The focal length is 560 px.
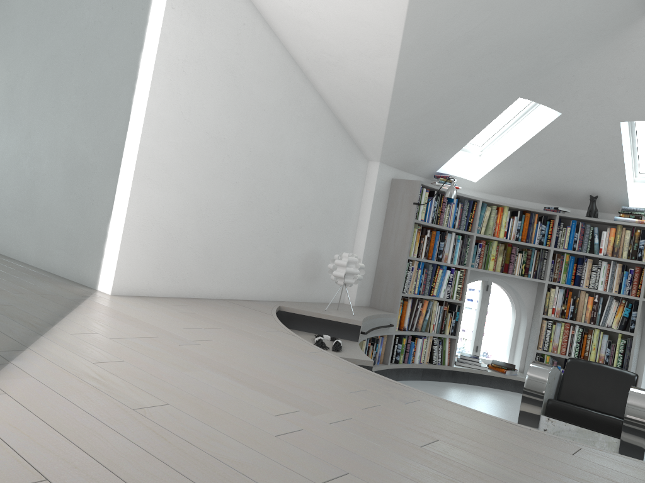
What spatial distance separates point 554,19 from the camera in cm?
423

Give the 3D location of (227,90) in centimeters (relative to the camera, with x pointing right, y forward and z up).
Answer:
(-71, 419, 101)

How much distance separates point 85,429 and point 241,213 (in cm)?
305

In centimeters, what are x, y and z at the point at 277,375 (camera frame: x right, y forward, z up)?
(-19, 235, -64)

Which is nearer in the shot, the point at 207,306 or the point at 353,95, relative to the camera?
the point at 207,306

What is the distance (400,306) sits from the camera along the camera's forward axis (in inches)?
225

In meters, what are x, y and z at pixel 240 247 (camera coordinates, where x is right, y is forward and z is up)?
(-0.66, 4.48, -0.18)

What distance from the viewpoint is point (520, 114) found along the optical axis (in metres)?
5.87

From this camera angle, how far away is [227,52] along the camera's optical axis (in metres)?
4.14

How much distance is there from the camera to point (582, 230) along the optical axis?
6194 mm

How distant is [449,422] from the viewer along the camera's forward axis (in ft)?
6.94

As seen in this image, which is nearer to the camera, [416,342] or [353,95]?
[353,95]

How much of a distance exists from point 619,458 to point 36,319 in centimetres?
252

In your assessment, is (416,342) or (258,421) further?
(416,342)

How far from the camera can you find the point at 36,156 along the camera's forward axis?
180 inches

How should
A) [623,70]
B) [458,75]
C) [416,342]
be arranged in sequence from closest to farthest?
[458,75] < [623,70] < [416,342]

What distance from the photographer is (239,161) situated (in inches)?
172

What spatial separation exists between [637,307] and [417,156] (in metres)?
2.81

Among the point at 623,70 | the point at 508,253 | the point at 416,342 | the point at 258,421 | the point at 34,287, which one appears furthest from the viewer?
the point at 508,253

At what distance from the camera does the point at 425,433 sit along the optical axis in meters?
1.93

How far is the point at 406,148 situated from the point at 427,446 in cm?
402

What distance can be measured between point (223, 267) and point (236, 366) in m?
2.03

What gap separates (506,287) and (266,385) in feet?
16.9
